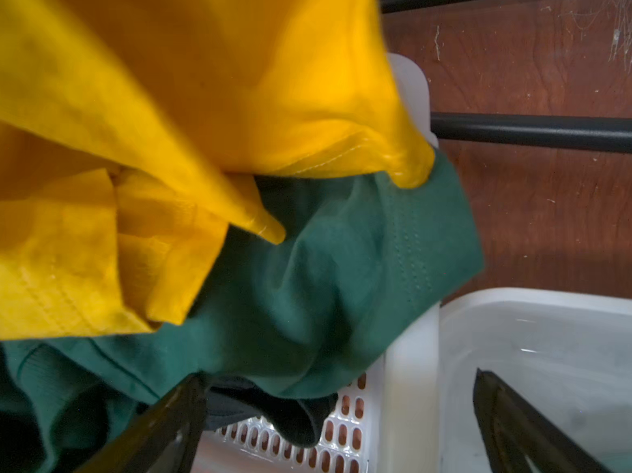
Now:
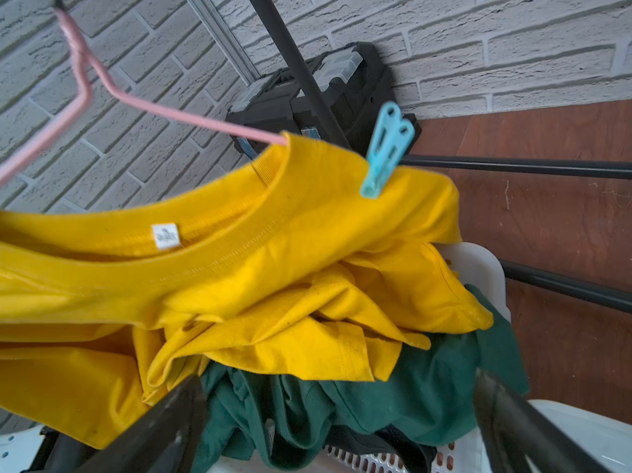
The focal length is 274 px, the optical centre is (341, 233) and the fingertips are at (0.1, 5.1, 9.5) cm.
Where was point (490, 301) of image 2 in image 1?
[414, 124]
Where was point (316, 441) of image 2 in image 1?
[51, 452]
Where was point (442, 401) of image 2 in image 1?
[317, 320]
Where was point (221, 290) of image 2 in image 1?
out of view
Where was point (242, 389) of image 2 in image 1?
out of view
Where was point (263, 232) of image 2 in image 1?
out of view
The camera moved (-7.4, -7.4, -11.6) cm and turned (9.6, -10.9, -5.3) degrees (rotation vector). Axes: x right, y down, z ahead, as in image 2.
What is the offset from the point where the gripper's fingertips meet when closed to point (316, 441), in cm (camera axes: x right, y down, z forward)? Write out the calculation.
In image 1: (51, 452)
Lens distortion: small
With the camera's turn undone = (51, 452) rotated by (-9.6, 10.9, 5.3) degrees = (96, 462)
Parallax in x = 96 - 316 = -220 px
Pixels from centre = 96 - 341 = -245 px
Depth = (focal length × move right - pixels from centre × move ahead) / parallax = (274 × (-7.4) - (-245) × (-11.6)) / (-220) = (-2027.6 - 2842) / (-220) = -4869.6 / (-220) = 22.1 cm
Right of the camera ≈ -2.0 cm
Down from the camera ≈ 15.7 cm
From the fingertips = (right, down, depth) - fingertips = (-2.0, 15.7, 22.1) - (0.1, 5.1, 9.5) = (-2.1, 10.6, 12.6) cm
Is that point where the fingertips would close? no
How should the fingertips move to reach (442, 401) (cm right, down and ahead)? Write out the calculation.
In image 1: (317, 320)
Lens distortion: small
With the camera's turn undone = (317, 320) rotated by (-9.6, 10.9, 5.3) degrees = (359, 373)
Parallax in x = 359 - 442 = -83 px
Pixels from centre = 359 - 341 = 18 px
Depth = (focal length × move right - pixels from centre × move ahead) / parallax = (274 × (-7.4) - 18 × (-11.6)) / (-83) = (-2027.6 - (-208.8)) / (-83) = -1818.8 / (-83) = 21.9 cm
Right of the camera ≈ 8.1 cm
Down from the camera ≈ 12.6 cm
From the fingertips = (right, down, depth) - fingertips = (8.1, 12.6, 21.9) - (0.1, 5.1, 9.5) = (8.0, 7.5, 12.4) cm
Is that point where the fingertips would close? no
